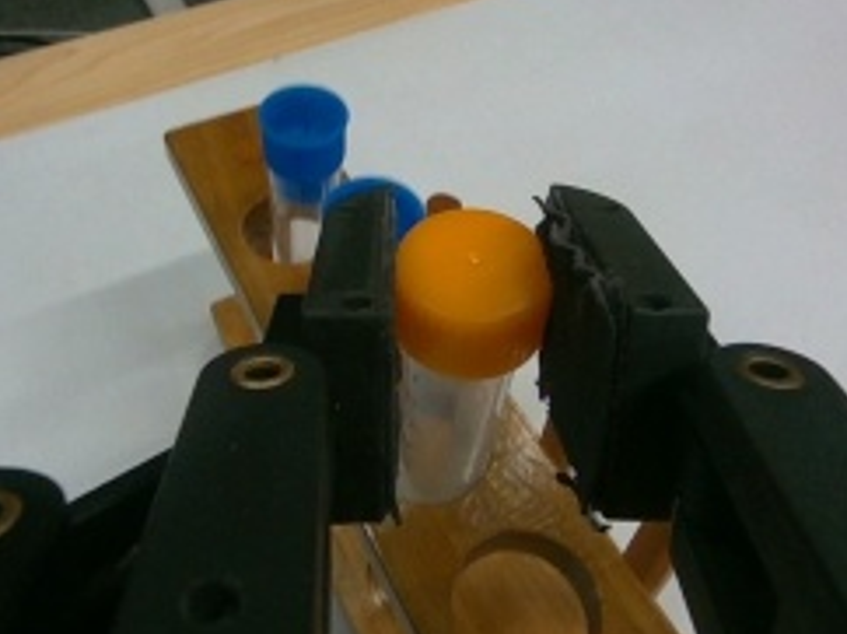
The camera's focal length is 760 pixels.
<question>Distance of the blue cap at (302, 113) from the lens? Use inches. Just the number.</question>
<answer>5.6</answer>
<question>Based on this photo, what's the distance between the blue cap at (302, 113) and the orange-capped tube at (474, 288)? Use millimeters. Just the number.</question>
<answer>63</answer>
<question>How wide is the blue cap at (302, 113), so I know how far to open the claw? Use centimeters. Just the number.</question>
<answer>1.5</answer>
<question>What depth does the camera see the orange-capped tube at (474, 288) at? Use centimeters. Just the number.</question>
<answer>9.4</answer>
